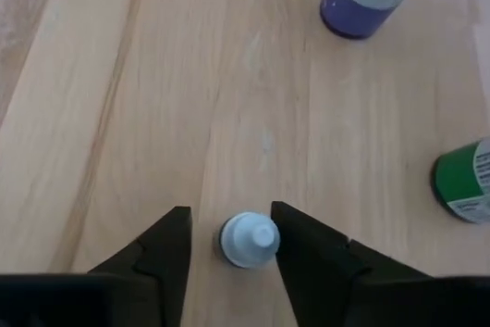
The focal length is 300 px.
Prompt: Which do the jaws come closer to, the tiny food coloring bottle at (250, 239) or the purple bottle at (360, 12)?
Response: The tiny food coloring bottle

